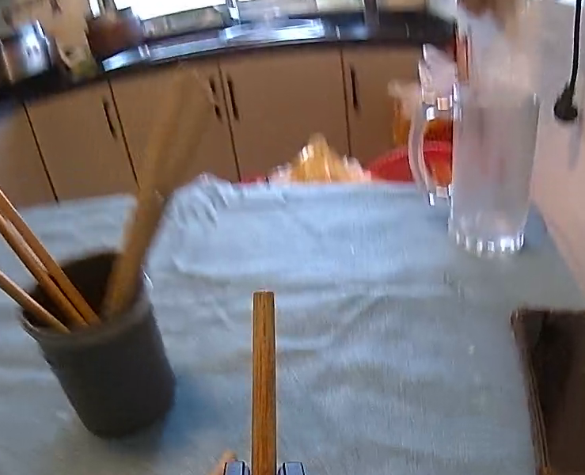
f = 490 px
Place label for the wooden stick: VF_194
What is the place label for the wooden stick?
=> VF_194
Is the camera more than 25 cm away from the cloth at (383, 359)? Yes or no?
=> Yes.
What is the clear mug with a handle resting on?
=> The clear mug is resting on the table covered with a light blue cloth.
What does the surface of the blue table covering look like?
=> It is a plain light blue with wrinkles and creases.
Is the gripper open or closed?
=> Closed, holding a wooden stick
Guess how far pixel (2, 172) is from the lens.
=> 140 cm.
